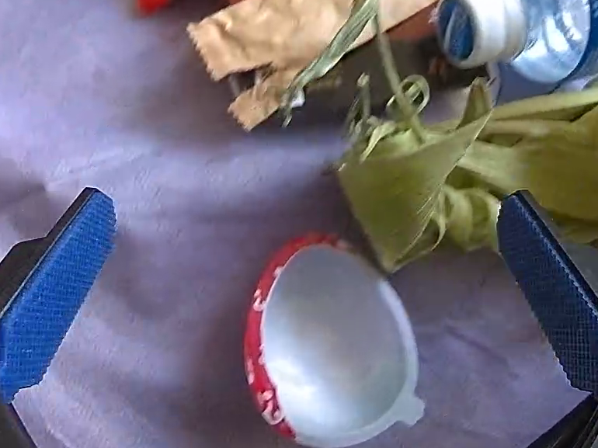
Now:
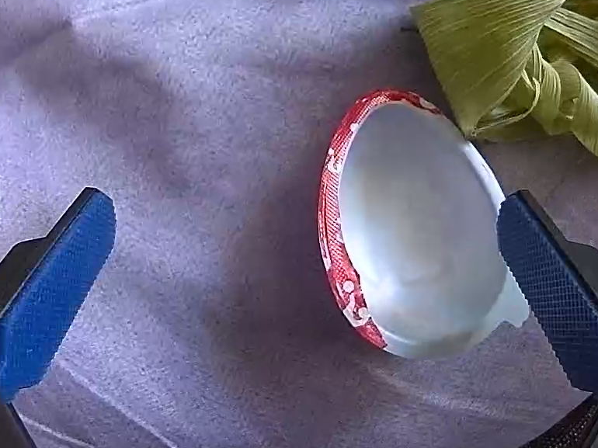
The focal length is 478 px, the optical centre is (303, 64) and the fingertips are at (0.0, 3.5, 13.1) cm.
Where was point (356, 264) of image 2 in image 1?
[274, 378]
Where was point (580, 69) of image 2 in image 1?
[493, 195]
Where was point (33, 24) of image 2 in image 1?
[14, 185]
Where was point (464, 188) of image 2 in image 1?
[374, 310]
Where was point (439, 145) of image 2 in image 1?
[355, 279]
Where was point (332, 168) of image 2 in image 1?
[258, 305]
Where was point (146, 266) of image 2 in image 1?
[124, 373]
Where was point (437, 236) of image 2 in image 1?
[353, 349]
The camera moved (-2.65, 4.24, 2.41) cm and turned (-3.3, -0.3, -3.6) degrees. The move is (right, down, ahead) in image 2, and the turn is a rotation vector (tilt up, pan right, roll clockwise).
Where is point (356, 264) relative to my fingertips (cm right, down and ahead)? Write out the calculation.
Match in image 1: (274, 378)
Lens distortion: too large to triangulate
Estimated depth: about 11.4 cm
Right of the camera: about 1.3 cm
Down from the camera: about 5.1 cm
From the fingertips = (right, down, depth) - fingertips = (1.3, 5.1, 11.4) - (0.0, 3.5, 13.1) = (1.3, 1.6, -1.7) cm
Between the fingers? maybe
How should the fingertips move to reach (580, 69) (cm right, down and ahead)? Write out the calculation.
Match in image 1: (493, 195)
Lens distortion: too large to triangulate
Estimated depth: about 14.2 cm
Right of the camera: about 9.4 cm
Down from the camera: about 0.2 cm
From the fingertips = (right, down, depth) - fingertips = (9.4, 0.2, 14.2) - (0.0, 3.5, 13.1) = (9.4, -3.3, 1.1) cm
Between the fingers? no
